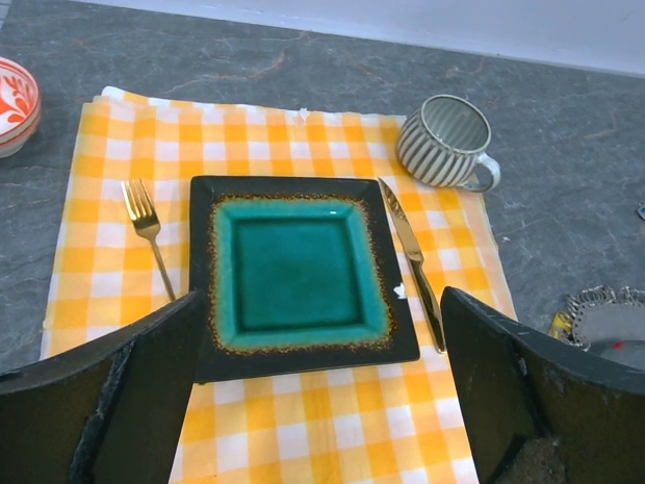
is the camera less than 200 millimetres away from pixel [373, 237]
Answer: nope
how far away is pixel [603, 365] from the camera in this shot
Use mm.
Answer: about 84 millimetres
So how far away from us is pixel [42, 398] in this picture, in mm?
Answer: about 63 millimetres
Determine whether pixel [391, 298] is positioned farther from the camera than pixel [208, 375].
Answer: yep
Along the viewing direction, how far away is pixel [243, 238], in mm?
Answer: about 409 millimetres
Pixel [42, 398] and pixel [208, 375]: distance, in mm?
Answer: about 291 millimetres
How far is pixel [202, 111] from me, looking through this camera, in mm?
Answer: about 489 millimetres
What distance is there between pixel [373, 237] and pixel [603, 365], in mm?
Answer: about 354 millimetres
